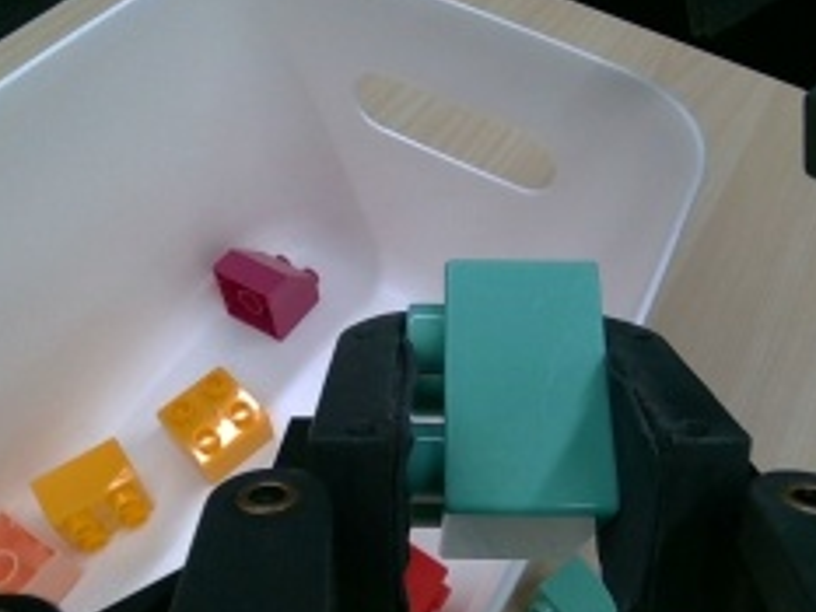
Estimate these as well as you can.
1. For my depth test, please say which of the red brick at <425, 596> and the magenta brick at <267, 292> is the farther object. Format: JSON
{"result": "magenta brick"}
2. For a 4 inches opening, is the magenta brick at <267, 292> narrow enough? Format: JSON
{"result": true}
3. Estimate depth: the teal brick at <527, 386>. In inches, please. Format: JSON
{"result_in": 3.3}
